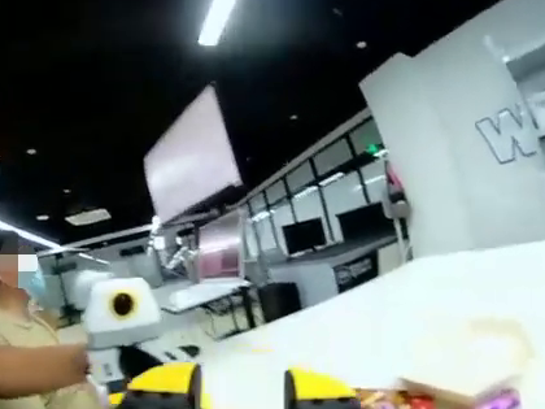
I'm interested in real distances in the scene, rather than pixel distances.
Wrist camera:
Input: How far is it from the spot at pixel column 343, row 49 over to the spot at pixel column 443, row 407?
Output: 287cm
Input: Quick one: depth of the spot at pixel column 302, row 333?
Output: 62cm
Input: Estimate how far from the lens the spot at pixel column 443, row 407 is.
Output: 20cm
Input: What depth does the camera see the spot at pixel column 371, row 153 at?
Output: 359cm
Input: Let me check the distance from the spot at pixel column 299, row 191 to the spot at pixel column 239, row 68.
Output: 281cm
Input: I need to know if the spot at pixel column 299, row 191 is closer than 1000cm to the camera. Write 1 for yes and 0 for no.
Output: 1
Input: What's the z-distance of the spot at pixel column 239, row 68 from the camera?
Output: 235cm
